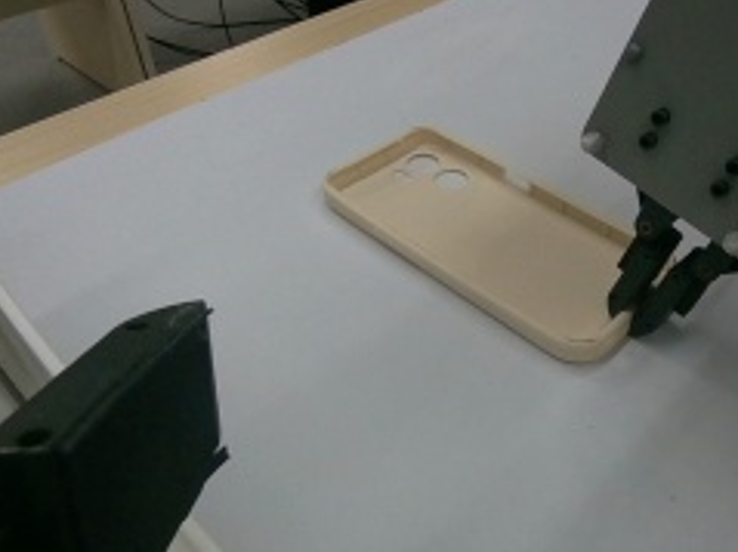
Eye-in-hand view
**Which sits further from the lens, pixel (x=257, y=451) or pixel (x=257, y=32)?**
Pixel (x=257, y=32)

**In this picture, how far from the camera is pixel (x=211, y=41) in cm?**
204.3 centimetres

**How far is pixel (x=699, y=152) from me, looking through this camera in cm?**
16.4 centimetres

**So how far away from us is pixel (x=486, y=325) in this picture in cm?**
28.1 centimetres

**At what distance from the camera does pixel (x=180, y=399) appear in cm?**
8.9 centimetres

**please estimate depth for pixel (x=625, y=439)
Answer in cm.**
23.5 centimetres

